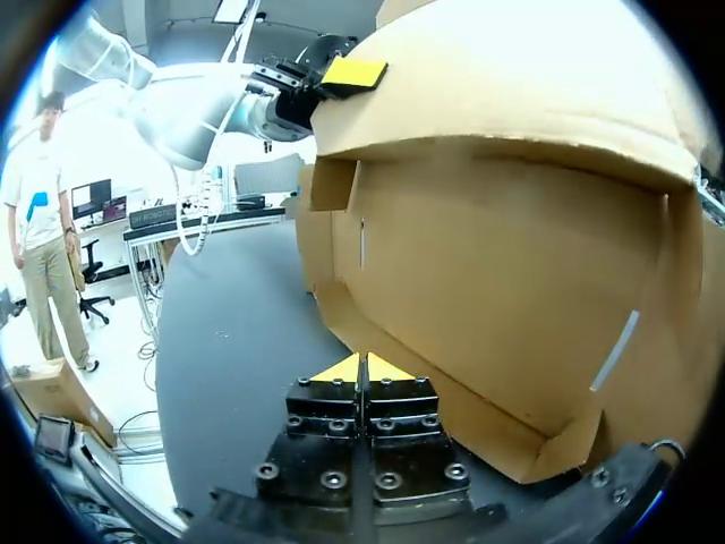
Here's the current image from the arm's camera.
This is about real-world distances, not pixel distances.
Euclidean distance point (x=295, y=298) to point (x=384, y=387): 18 centimetres
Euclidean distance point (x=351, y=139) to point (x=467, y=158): 6 centimetres
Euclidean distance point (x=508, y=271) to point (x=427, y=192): 6 centimetres
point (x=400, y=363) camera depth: 15 centimetres
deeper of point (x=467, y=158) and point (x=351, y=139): Point (x=351, y=139)
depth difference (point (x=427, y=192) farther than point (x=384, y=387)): 4 centimetres
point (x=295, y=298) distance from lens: 24 centimetres
